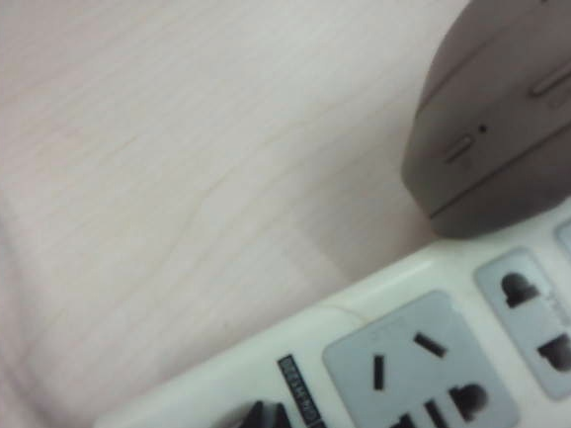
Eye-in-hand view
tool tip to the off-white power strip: 4.3 centimeters.
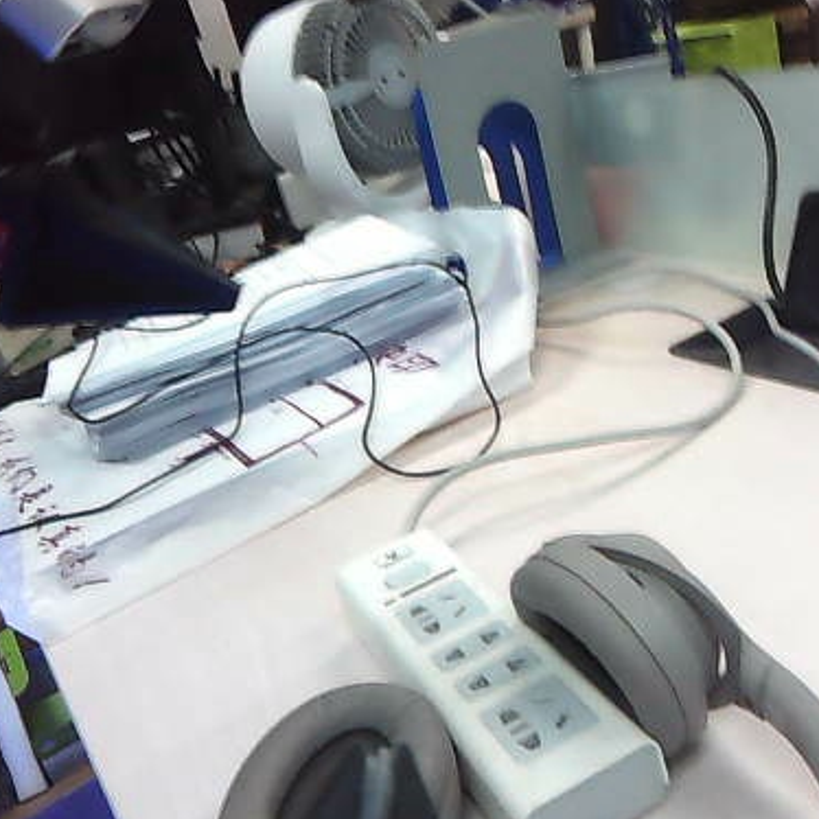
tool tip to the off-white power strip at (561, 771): 26.1 centimeters.
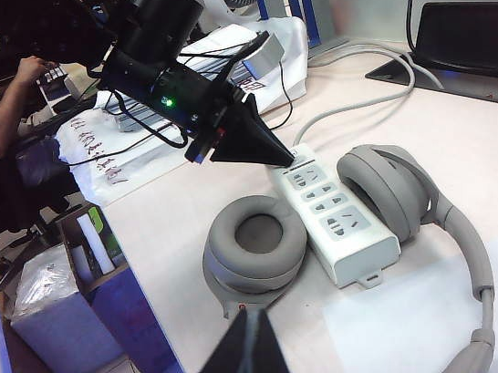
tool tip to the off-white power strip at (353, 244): 22.7 centimeters.
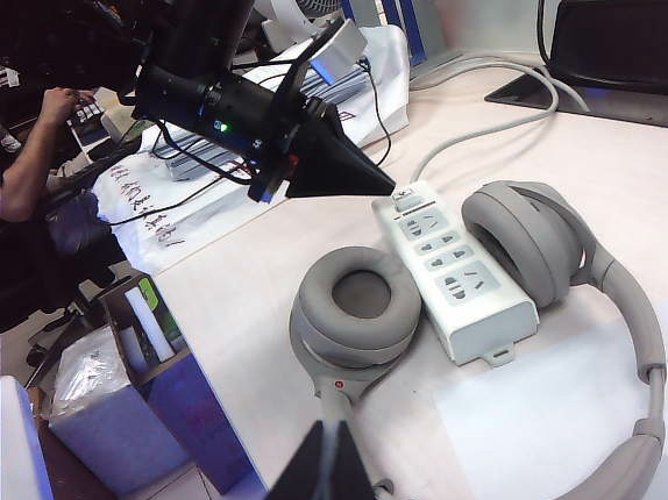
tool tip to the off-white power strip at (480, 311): 22.7 centimeters.
